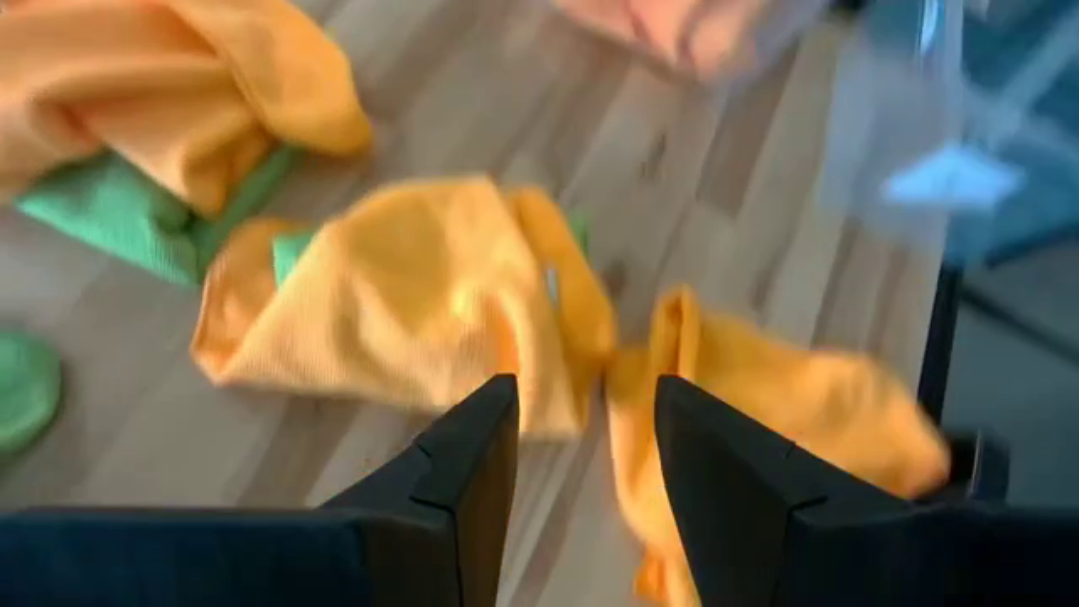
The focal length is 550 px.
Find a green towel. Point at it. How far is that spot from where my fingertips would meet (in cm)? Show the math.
Where the fingertips would meet: pixel (593, 404), depth ≈ 11.0 cm
Green towel: pixel (27, 356), depth ≈ 29.6 cm
Forward = object depth − fingertip depth = 29.6 − 11.0 = 18.6 cm
Right of the fingertips ≈ -29.2 cm
Down from the fingertips ≈ 0.7 cm
Distance = √(forward² + right² + down²) = √(18.6² + (-29.2)² + 0.7²) = 34.6 cm
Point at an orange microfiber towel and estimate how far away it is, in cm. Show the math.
Location: (440, 292)
Edges: (216, 259), (614, 322)
Size in the image = √((614 − 216)² + (322 − 259)²) = 403 px
Actual size ≈ 24.5 cm
Distance from the camera = focal length × actual size ÷ size in the image = 550 × 24.5 ÷ 403 = 33.4 cm
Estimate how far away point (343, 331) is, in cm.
29.9
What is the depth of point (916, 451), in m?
0.358
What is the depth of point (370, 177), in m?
0.384
